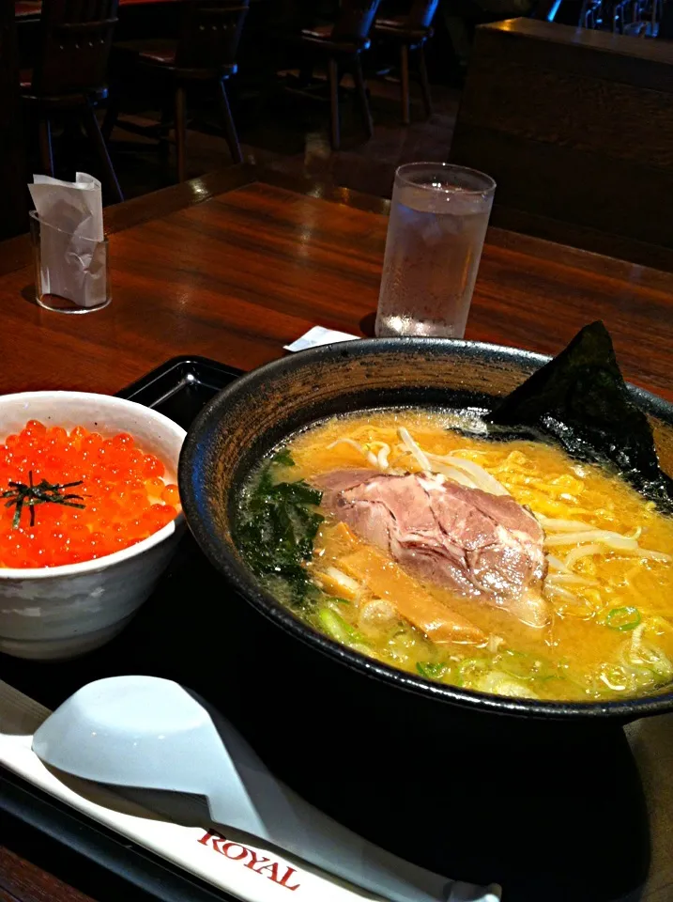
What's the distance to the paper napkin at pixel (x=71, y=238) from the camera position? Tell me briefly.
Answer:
Roughly 36.9 in.
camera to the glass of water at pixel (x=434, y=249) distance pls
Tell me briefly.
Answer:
I'd estimate 36.2 in.
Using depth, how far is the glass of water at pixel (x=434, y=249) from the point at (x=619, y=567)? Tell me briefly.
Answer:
Around 12.1 in.
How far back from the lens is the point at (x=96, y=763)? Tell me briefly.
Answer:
It's about 23.8 in away.
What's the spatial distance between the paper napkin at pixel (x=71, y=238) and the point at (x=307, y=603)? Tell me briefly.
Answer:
Best guess: 16.0 in.
